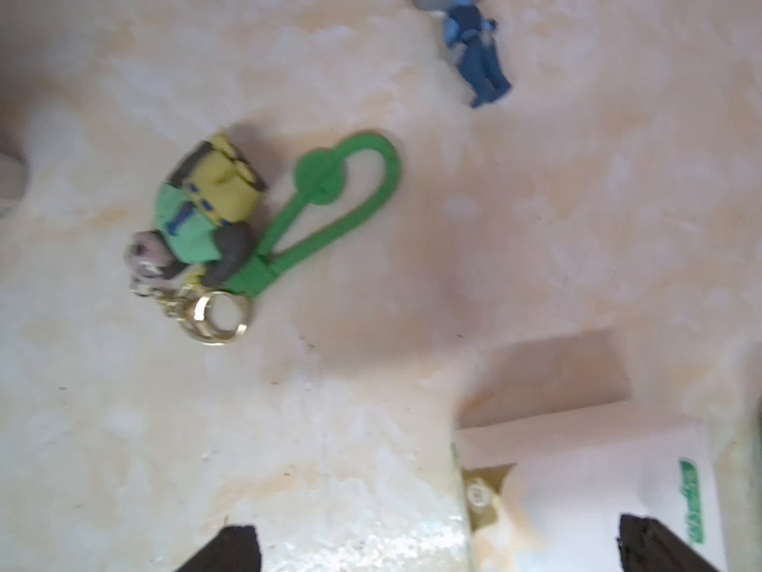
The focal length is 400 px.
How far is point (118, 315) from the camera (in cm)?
17.8
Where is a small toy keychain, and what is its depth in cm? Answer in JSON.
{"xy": [199, 247], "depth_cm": 16.2}
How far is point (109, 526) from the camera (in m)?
0.178
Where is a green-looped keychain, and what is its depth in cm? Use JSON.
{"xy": [321, 171], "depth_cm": 17.7}
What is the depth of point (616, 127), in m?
0.189
